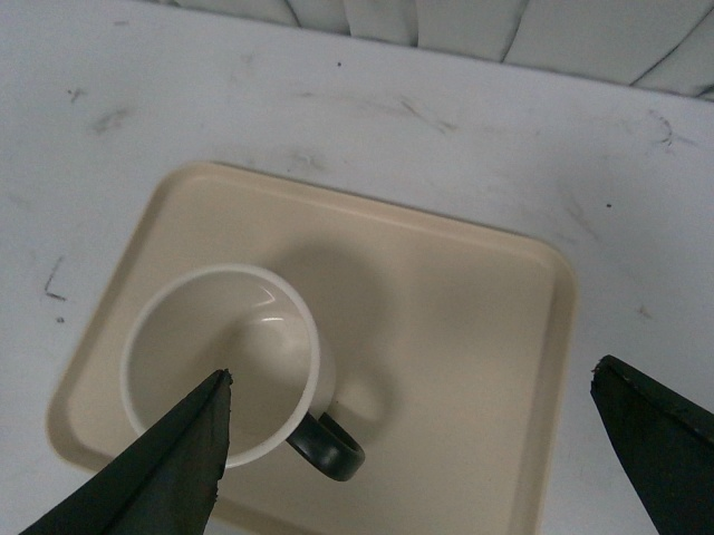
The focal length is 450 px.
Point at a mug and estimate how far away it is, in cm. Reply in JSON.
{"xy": [234, 318], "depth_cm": 29.4}
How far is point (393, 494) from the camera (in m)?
0.256
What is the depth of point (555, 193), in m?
0.316
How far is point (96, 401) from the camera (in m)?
0.284
